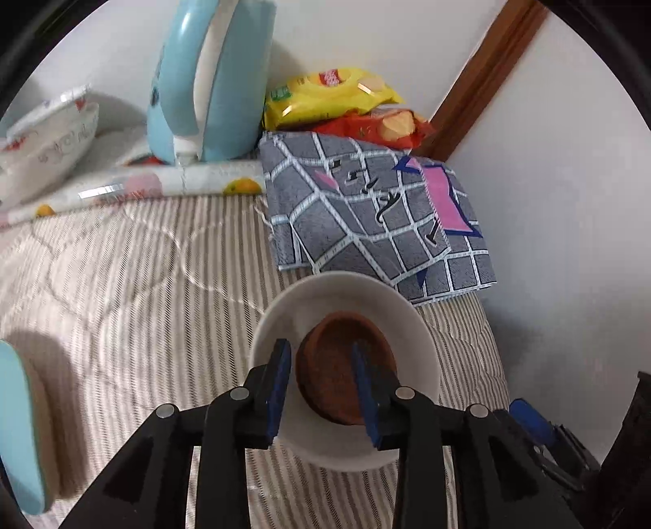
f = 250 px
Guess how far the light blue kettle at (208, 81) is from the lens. 15.4 centimetres
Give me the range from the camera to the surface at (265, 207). 24.5 centimetres
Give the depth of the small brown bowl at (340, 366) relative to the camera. 14.0 centimetres
